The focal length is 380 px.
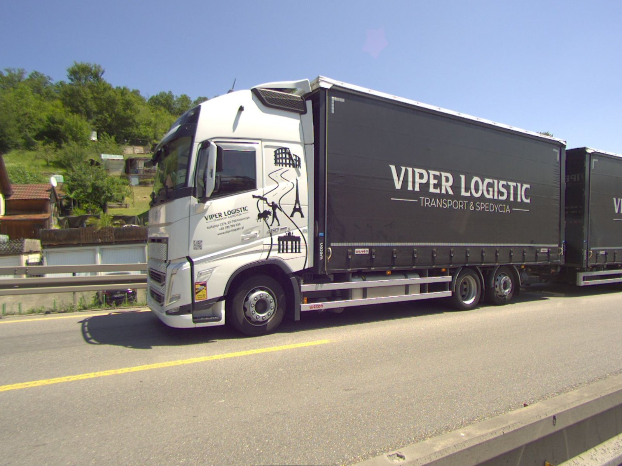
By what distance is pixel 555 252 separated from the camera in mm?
10296

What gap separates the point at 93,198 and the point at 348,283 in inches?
1561

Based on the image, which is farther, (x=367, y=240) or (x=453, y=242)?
(x=453, y=242)

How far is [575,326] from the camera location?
6.82 metres

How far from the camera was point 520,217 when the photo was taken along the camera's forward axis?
9499mm

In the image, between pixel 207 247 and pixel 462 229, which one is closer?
pixel 207 247

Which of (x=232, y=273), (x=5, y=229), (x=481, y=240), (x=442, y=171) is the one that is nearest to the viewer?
(x=232, y=273)

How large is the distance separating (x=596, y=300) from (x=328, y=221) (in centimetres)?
764

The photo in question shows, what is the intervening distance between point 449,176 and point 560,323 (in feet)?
10.7

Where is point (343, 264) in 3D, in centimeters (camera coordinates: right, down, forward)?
(57, 53, 670)

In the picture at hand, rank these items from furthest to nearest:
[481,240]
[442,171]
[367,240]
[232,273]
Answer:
[481,240] > [442,171] > [367,240] > [232,273]

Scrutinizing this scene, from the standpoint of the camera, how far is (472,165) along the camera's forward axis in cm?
844

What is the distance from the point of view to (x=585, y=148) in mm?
11258

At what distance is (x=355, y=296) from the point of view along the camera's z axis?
6.67 metres

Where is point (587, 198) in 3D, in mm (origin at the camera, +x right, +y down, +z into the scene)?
(7917, -951, 11324)

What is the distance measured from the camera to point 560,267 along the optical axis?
10.7m

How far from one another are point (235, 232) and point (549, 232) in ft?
27.7

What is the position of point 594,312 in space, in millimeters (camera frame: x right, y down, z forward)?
(5933, 1595, 8267)

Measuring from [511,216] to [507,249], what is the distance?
0.75 m

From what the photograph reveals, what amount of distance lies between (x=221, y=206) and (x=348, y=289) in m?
2.62

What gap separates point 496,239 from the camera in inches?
346

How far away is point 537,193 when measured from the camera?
9.82 metres
